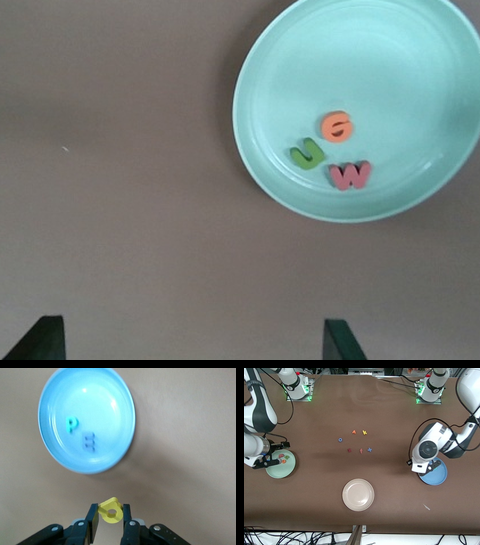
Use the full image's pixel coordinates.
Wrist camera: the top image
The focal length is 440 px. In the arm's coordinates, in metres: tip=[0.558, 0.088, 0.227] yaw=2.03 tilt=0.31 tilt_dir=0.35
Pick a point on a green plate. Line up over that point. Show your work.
Green plate: at (360, 99)
Where the gripper would land: (220, 124)
Error right in the picture ≈ 0.115 m
Error up in the picture ≈ 0.023 m
Picture right, in the arm's axes = (cos(yaw), sin(yaw)) = (cos(2.03), sin(2.03)) = (-0.443, 0.896)
Picture up, in the arm's axes = (-sin(yaw), cos(yaw)) = (-0.896, -0.443)
Move = error right × picture right + error up × picture up = 0.115 × (-0.443, 0.896) + 0.023 × (-0.896, -0.443) = (-0.072, 0.093) m
Goal = tip + move = (0.558, 0.088) + (-0.072, 0.093) = (0.486, 0.181) m
Distance to move = √((-0.072)² + 0.093²) = 0.118 m
Lined up before the move (within 0.02 m)? 0.118 ≥ 0.02, so no
